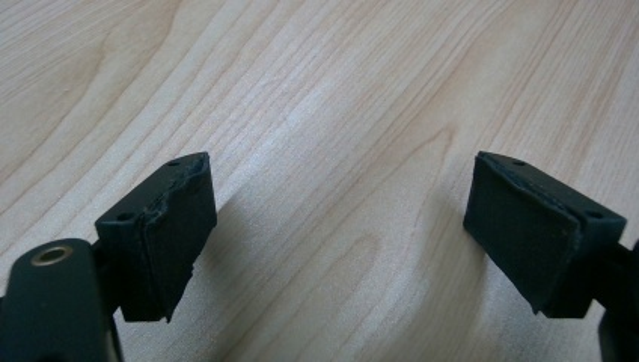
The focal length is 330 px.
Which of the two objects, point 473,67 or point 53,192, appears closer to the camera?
point 53,192

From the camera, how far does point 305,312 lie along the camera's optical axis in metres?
0.09

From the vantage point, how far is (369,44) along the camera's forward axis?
0.13 metres

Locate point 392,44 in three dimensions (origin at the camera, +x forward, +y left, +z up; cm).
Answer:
(13.1, -2.9, 5.5)

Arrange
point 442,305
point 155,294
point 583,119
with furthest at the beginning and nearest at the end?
point 583,119
point 442,305
point 155,294

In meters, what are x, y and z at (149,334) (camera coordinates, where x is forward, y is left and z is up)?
(0.088, 0.046, -0.041)

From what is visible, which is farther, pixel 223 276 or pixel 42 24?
pixel 42 24

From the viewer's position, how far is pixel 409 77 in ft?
0.41

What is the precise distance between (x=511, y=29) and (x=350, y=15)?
0.07 m

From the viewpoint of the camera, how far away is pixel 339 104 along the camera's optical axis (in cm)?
11.8

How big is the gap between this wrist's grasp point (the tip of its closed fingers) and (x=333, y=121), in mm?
24

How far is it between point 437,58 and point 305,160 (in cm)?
6.8

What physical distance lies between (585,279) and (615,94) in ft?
0.33

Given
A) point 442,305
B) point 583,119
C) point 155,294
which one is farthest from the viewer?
point 583,119

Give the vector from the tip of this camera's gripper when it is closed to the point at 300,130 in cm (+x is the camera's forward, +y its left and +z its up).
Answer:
(0.3, 1.6, 2.0)

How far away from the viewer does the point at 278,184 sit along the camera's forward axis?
10.6 centimetres

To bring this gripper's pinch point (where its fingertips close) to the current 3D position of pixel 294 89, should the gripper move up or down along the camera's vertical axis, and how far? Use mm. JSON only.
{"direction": "up", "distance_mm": 36}

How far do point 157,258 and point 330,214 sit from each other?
52 millimetres

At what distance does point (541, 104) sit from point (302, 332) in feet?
0.38

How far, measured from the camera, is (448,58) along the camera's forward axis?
12.8 cm

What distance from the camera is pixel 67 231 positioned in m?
0.10

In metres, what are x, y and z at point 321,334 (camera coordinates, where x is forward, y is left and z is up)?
(0.088, -0.001, -0.041)

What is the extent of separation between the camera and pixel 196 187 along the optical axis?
3.18 inches

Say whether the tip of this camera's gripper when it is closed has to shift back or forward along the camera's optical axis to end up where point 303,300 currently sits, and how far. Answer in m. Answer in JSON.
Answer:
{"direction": "back", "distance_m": 0.020}

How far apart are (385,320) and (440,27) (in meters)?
0.12

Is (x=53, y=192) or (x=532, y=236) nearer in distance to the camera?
(x=532, y=236)

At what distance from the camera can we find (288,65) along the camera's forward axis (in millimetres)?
126
